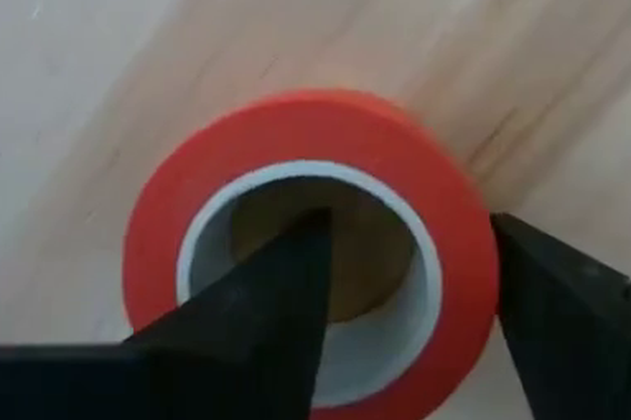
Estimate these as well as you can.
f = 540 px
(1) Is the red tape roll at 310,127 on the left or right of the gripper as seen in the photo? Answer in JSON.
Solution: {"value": "left"}
